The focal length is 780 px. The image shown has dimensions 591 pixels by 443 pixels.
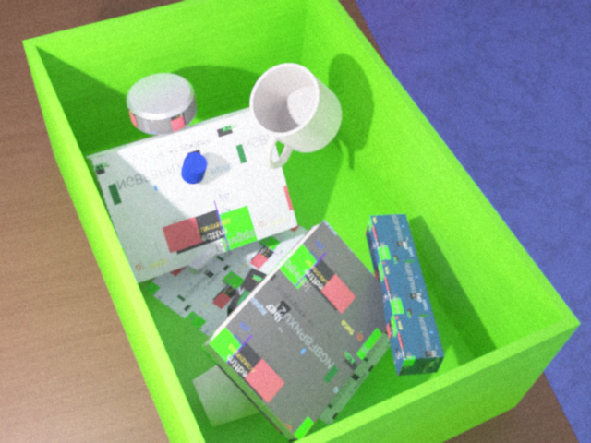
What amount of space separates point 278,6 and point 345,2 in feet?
1.072

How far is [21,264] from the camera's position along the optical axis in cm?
103.4

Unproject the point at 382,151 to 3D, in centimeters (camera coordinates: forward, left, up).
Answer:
(104.7, -11.7, 9.3)

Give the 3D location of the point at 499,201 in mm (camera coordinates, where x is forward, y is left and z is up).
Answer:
(2013, -525, 51)

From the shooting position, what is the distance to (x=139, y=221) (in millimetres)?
968

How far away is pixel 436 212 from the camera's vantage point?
966 millimetres

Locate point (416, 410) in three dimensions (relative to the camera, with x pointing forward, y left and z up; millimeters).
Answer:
(758, -117, -183)

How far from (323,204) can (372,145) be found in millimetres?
116

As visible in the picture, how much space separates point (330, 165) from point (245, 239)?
21.3cm

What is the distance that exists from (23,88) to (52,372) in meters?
0.484

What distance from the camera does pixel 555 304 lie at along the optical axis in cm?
79.9

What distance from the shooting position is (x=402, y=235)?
0.958 metres

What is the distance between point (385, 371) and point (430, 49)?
1.546 m

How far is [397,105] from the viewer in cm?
96.7

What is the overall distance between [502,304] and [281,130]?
0.362m

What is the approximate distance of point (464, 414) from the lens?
0.873 metres

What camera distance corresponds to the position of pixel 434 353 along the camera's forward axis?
2.825ft

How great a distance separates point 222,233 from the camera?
1.009 meters
